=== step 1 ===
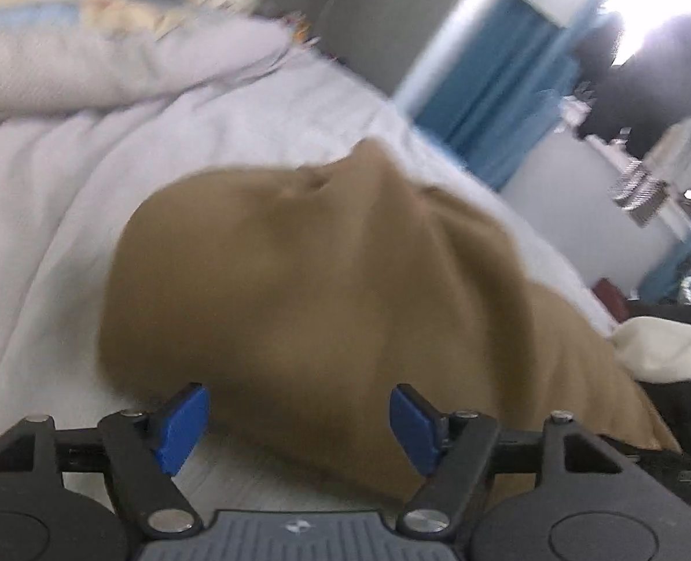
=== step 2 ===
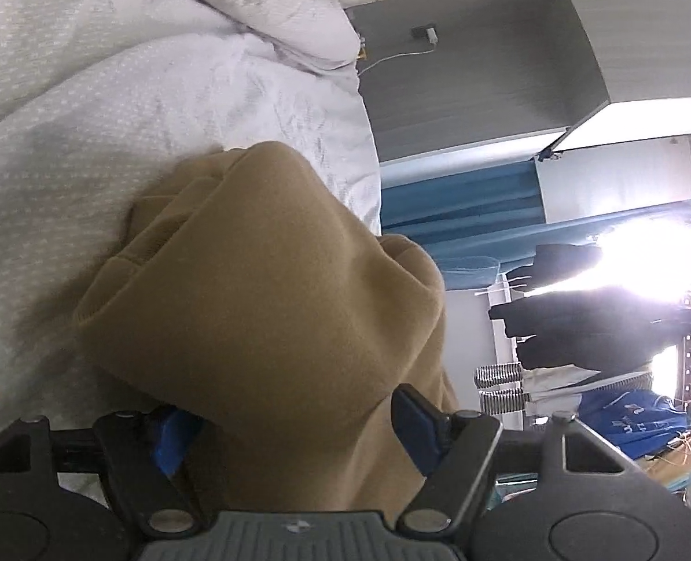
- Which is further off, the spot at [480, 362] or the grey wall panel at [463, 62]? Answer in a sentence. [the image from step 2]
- My answer is the spot at [480, 362].
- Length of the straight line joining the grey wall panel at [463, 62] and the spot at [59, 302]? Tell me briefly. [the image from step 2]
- Best guess: 167.8 cm.
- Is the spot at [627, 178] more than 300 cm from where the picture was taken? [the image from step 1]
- No.
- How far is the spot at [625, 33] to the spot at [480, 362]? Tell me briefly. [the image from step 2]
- Straight line: 202.3 cm.
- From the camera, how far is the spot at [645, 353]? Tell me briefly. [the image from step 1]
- Around 59.5 cm.
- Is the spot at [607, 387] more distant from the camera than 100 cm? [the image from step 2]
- Yes.
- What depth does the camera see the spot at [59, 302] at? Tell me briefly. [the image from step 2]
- Maybe 13.5 cm.
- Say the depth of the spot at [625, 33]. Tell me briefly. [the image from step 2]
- Maybe 99.1 cm.
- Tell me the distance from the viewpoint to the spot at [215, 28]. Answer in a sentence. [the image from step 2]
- The depth is 35.8 cm.
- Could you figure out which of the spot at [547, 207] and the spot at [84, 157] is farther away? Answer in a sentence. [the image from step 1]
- The spot at [547, 207] is more distant.
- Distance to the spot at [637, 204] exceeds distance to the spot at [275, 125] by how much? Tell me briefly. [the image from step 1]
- 109.3 cm farther.
